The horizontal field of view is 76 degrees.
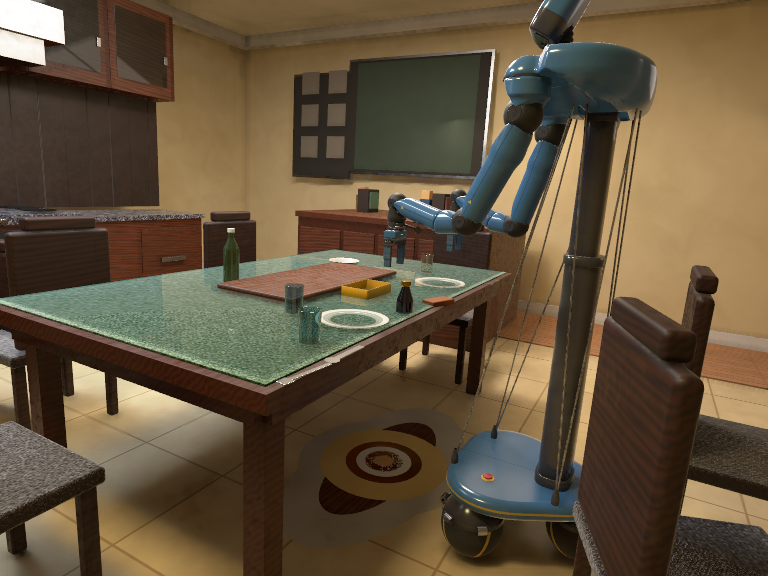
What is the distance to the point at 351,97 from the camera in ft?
19.360

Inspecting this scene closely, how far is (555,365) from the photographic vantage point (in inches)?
65.43

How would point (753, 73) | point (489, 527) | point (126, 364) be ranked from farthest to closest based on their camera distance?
point (753, 73) > point (489, 527) > point (126, 364)

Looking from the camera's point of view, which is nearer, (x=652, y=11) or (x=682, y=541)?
(x=682, y=541)

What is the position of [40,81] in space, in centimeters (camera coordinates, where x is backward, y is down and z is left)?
(-399.3, -166.6, 277.1)

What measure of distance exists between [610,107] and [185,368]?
136.6 cm

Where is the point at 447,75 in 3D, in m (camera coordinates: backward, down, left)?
(-5.300, -2.276, -0.680)

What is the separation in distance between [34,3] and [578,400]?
4.254 metres

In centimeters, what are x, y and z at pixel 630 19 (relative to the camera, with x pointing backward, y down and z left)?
(-455.7, -247.2, -227.0)

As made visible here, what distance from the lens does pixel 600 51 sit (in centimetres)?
125.7

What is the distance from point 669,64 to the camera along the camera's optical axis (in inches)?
175.85

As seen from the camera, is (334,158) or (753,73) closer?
(753,73)

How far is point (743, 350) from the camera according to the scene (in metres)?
4.418

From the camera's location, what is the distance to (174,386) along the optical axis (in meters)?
1.396

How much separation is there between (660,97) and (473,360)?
3281 mm

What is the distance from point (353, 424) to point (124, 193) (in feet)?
11.601

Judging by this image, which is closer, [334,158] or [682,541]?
[682,541]

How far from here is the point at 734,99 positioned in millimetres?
4282

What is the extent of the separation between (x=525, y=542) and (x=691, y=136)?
13.651 ft

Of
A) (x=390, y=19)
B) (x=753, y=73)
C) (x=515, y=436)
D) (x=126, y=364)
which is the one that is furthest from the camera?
(x=390, y=19)

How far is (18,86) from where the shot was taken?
12.678 ft

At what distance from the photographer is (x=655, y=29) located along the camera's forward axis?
4477 mm

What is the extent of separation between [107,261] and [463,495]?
1.981m
